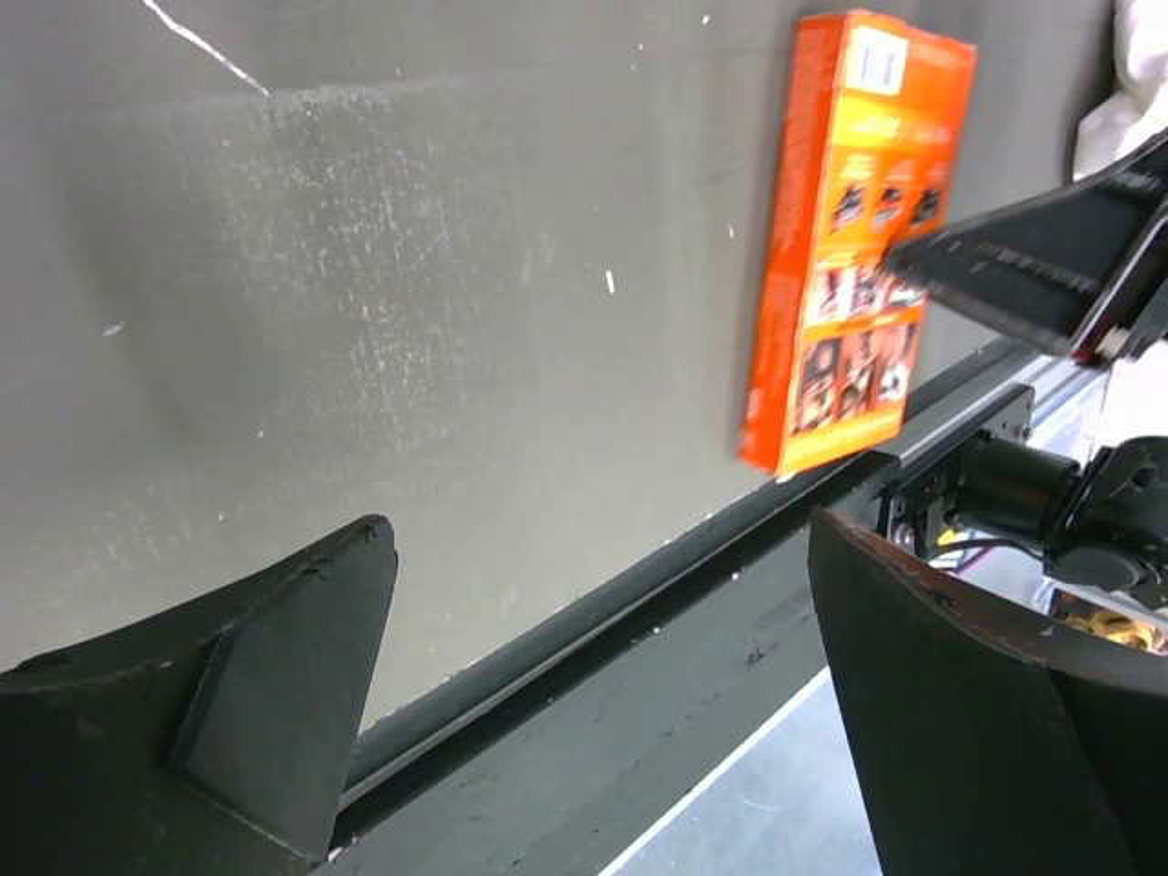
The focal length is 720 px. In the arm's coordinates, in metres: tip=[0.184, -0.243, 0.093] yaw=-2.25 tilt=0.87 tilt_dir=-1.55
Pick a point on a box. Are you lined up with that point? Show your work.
Box: pixel (878, 86)
Spot straight below the gripper: (413, 433)
Offset right in the image ≈ 0.188 m
Offset up in the image ≈ 0.100 m
Image right, in the arm's axes = (cos(yaw), sin(yaw)) = (cos(-2.25), sin(-2.25)) = (-0.628, -0.778)
Image up, in the arm's axes = (-sin(yaw), cos(yaw)) = (0.778, -0.628)
Move = offset right * image right + offset up * image up = 0.188 * (-0.628, -0.778) + 0.100 * (0.778, -0.628) = (-0.040, -0.209) m
New position = tip + move = (0.184, -0.243) + (-0.040, -0.209) = (0.144, -0.452) m
Distance to move = sqrt((-0.040)^2 + (-0.209)^2) = 0.213 m
Lined up (within 0.02 m)? 0.213 >= 0.02, so no
